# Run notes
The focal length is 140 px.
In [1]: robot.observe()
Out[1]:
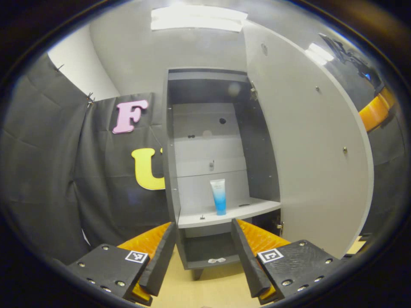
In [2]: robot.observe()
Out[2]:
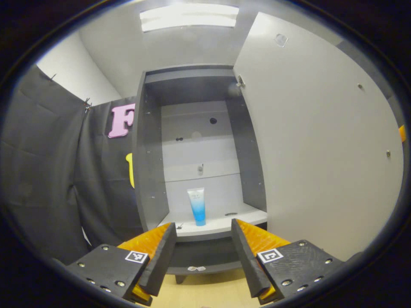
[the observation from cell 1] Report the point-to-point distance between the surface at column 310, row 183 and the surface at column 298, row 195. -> About 6.4 centimetres apart.
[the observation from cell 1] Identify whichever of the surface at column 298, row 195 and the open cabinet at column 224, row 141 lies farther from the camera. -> The open cabinet at column 224, row 141 is the farther one.
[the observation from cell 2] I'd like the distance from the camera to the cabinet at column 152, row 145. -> It's about 49.9 centimetres away.
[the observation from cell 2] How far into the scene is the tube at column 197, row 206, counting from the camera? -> Maybe 38.8 centimetres.
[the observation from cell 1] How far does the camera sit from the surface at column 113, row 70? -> Estimated at 152.5 centimetres.
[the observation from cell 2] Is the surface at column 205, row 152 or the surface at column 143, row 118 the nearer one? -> The surface at column 143, row 118 is nearer the lens.
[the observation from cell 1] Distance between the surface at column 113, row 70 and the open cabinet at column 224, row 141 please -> My estimate is 242.1 centimetres.
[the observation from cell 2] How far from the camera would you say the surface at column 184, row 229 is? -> It's roughly 35.4 centimetres from the lens.
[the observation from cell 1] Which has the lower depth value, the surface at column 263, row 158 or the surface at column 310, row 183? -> The surface at column 310, row 183.
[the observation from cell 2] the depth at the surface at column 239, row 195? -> Roughly 64.5 centimetres from the viewpoint.
